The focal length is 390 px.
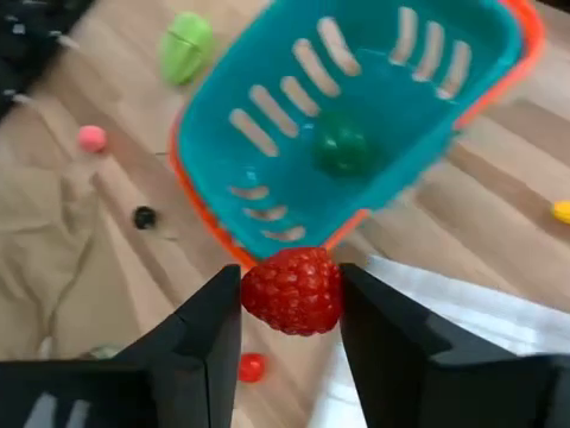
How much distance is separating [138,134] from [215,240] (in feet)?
0.564

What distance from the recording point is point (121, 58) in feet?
1.578

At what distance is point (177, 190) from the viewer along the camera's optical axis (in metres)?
0.402

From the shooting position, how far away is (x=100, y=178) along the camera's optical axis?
446 millimetres

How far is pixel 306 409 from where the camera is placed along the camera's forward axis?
12.16 inches

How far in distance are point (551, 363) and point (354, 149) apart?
0.298m

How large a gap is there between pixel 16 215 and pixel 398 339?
0.505m

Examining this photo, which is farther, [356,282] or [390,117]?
[390,117]

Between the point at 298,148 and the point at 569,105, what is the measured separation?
8.20 inches

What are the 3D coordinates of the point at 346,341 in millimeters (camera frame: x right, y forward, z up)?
(15, 96, -32)

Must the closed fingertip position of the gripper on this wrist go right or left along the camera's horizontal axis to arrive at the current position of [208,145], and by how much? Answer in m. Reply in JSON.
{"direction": "left", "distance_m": 0.066}

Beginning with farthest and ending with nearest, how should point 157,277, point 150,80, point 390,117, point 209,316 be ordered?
1. point 150,80
2. point 157,277
3. point 390,117
4. point 209,316

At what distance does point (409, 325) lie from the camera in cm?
7.1

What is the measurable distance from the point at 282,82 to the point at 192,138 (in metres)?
0.097

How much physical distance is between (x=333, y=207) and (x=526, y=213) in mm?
142

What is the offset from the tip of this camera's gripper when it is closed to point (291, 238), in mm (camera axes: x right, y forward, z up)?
(3, 236, -3)

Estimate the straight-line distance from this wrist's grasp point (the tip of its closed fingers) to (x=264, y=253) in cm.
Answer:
14.7

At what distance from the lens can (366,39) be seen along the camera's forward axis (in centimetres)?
34.1

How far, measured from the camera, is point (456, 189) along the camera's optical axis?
30.9cm

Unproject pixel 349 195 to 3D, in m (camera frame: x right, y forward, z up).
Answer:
(0.055, 0.337, 0.016)

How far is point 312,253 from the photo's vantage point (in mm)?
100

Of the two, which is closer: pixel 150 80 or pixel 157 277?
pixel 157 277

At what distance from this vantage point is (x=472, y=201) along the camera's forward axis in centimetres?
30.3

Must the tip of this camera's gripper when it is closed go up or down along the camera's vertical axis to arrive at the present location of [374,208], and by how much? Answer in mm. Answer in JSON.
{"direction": "up", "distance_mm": 22}

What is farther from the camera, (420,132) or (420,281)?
(420,132)

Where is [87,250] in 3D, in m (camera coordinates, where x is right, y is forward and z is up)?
(-0.221, 0.414, -0.040)

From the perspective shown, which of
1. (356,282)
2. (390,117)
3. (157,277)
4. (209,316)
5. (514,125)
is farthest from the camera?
(157,277)
